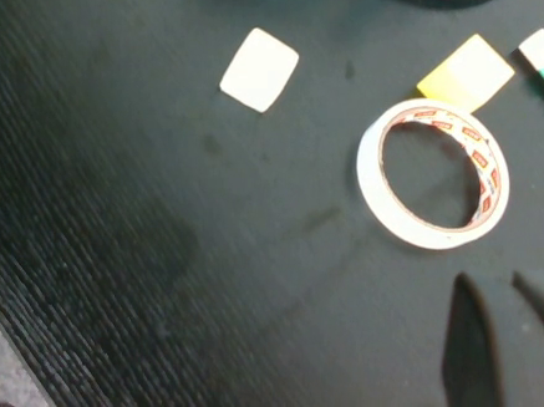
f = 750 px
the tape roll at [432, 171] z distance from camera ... 48.6 cm
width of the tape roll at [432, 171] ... 9.3 cm
